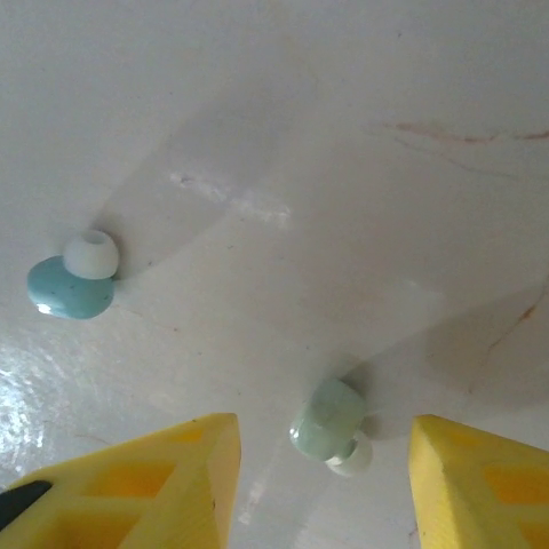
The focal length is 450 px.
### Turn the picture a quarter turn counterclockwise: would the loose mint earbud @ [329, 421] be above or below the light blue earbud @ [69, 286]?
above

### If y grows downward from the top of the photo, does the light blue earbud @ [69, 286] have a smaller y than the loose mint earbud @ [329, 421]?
yes

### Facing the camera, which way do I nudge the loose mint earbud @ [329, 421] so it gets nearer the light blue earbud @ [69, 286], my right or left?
right

